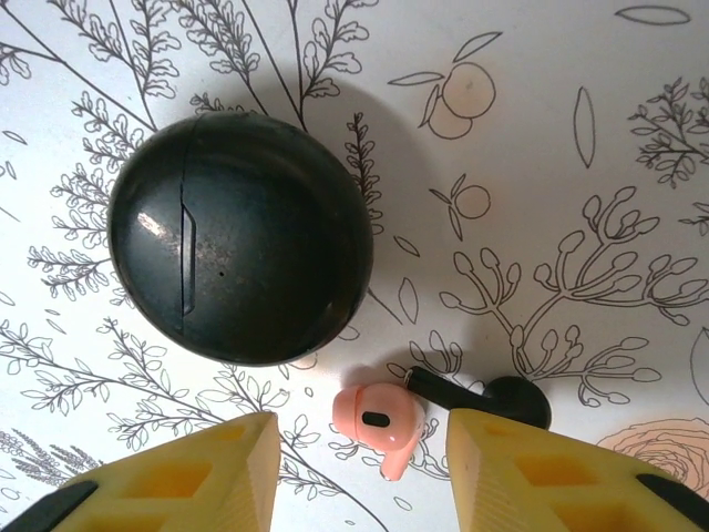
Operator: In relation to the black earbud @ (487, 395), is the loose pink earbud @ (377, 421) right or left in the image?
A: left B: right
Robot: A
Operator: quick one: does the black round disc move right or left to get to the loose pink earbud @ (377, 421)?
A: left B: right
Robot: B
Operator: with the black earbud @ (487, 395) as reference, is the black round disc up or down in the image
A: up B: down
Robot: A
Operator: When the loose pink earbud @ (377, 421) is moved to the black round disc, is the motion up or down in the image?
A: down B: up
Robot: B
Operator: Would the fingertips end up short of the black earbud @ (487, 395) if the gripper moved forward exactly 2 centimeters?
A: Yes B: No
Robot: B
